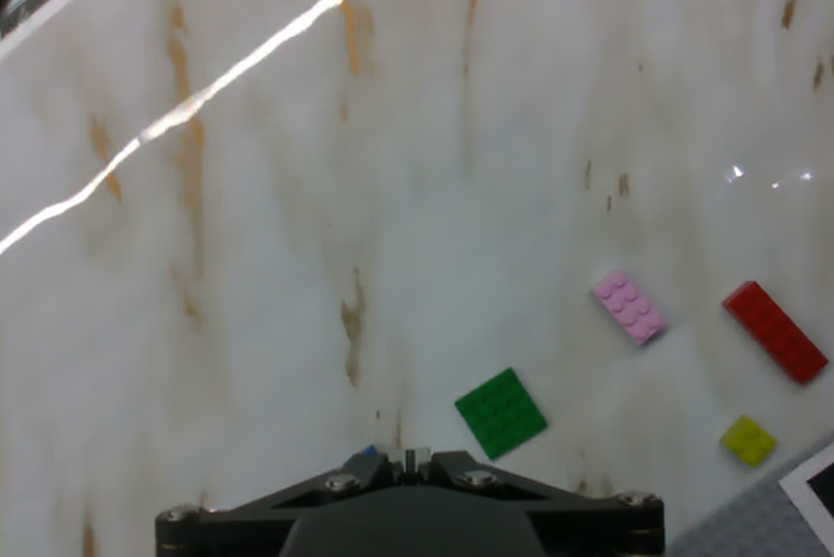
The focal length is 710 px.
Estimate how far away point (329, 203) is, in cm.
35.0
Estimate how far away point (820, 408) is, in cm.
32.6
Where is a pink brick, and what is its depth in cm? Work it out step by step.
Pixel: (617, 292)
Opposite edges: (605, 279), (654, 334)
Size in pixels = sqrt((654 - 605)**2 + (334 - 279)**2) = 74 px
True size ~ 3.2 cm
Depth = focal length * true size / size in pixels = 710 * 3.2 / 74 = 30.7 cm
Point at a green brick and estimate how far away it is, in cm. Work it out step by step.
Pixel: (498, 408)
Opposite edges: (483, 385), (519, 443)
Size in pixels = sqrt((519 - 483)**2 + (443 - 385)**2) = 68 px
True size ~ 3.2 cm
Depth = focal length * true size / size in pixels = 710 * 3.2 / 68 = 33.4 cm
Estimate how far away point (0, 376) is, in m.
0.37
